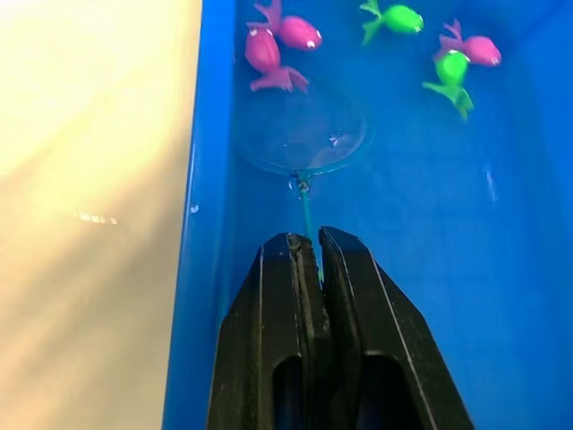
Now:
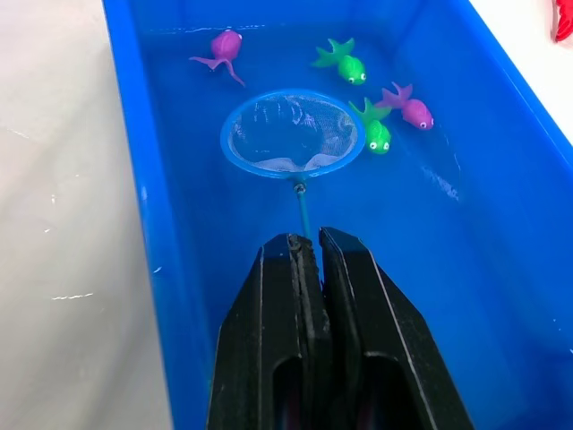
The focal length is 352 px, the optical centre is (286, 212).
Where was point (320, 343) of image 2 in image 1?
on the gripper
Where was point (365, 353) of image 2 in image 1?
on the gripper
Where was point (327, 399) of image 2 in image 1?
on the gripper
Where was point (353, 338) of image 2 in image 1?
on the gripper
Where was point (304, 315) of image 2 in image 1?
on the gripper
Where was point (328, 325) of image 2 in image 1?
on the gripper
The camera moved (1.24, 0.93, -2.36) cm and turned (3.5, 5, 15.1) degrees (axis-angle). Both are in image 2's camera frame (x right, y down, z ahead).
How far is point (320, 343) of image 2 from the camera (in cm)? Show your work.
In image 1: it moves with the camera, so can't triangulate
Depth by eye ≈ 6.0 cm
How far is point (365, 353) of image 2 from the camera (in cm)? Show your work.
In image 1: it moves with the camera, so can't triangulate
Depth by eye ≈ 5.6 cm
